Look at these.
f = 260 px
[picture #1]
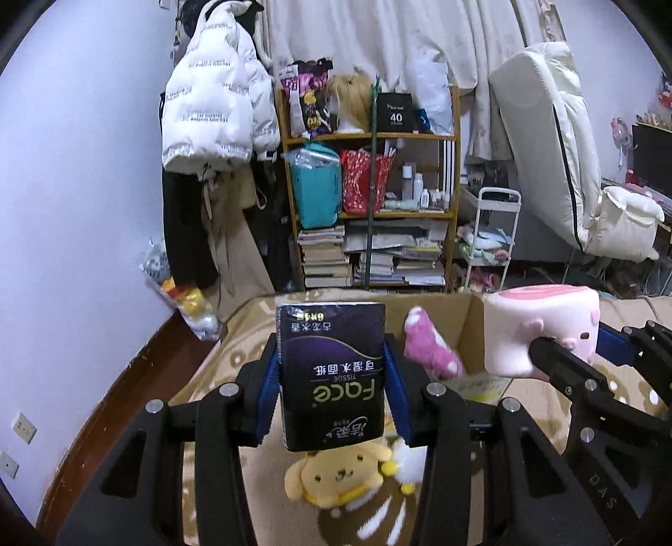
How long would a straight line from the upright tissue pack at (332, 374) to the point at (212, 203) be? Around 0.940 m.
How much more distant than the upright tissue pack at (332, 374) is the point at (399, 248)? Just about 1.013 m.
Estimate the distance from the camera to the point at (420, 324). Roughly 0.289 m.
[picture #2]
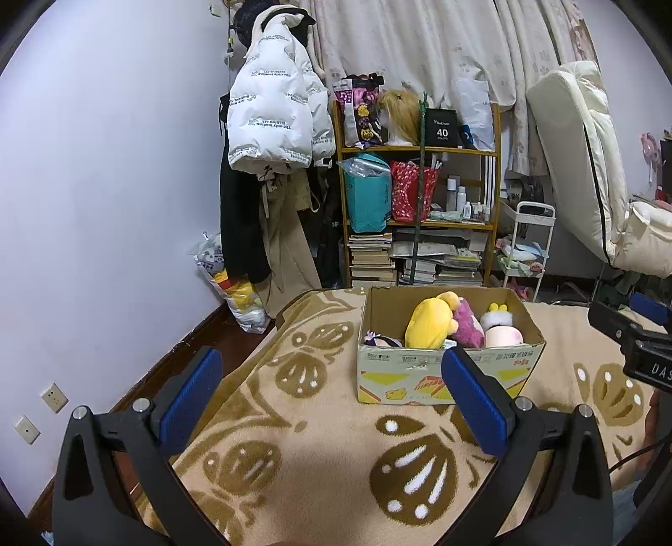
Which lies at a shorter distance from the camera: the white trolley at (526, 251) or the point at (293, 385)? The point at (293, 385), by the look of it.
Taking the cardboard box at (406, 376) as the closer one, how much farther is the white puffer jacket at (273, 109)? Around 0.380 m deeper.
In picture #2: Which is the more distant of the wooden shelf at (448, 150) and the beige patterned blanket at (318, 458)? The wooden shelf is more distant.
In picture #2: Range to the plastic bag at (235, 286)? That's 1.079 m.
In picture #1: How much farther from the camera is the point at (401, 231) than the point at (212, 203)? 0.252 m.
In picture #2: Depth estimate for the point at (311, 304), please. The camera is 0.613 m from the point at (311, 304).
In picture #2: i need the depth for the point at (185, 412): It's roughly 0.067 m from the lens.
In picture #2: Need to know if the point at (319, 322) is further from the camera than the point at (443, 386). yes
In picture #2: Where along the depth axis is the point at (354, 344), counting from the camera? That's 0.456 m.
